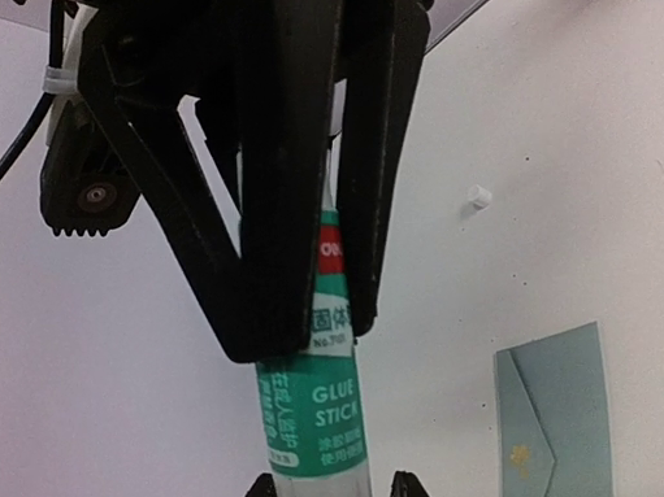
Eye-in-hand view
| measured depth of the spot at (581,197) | 36.4 cm |
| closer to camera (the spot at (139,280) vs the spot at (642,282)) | the spot at (642,282) |
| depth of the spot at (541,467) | 31.5 cm |
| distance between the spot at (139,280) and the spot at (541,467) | 57.7 cm |
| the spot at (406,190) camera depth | 62.1 cm |
